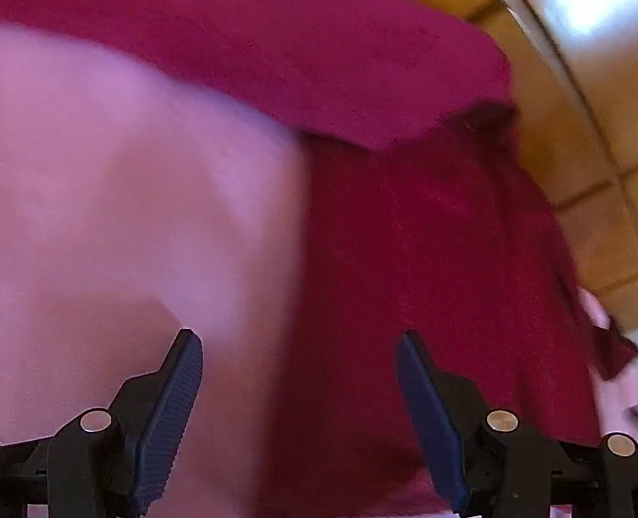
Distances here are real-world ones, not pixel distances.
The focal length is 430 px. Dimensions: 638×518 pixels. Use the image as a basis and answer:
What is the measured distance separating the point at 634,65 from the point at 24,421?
2.337 ft

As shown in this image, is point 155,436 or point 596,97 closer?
point 155,436

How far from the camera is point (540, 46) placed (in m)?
0.456

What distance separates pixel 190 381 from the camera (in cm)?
10.1

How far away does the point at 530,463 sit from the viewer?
63 mm

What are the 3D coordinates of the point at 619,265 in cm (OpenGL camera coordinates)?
(72.2, -2.6, -83.7)

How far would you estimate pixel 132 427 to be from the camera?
7.2cm

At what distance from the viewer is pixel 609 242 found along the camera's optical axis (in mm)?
769

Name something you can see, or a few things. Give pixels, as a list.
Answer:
- dark red garment [426, 269]

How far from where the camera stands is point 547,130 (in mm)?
569

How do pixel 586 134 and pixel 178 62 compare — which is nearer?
pixel 178 62

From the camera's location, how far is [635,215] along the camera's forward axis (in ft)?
2.274

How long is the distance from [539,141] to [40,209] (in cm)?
67.3

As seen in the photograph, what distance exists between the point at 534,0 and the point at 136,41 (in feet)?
1.599

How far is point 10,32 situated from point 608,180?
828mm

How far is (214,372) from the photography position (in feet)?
0.388

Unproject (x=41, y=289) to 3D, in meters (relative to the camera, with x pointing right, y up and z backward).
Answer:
(-0.068, -0.008, -0.089)

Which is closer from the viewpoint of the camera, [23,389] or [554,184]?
[23,389]
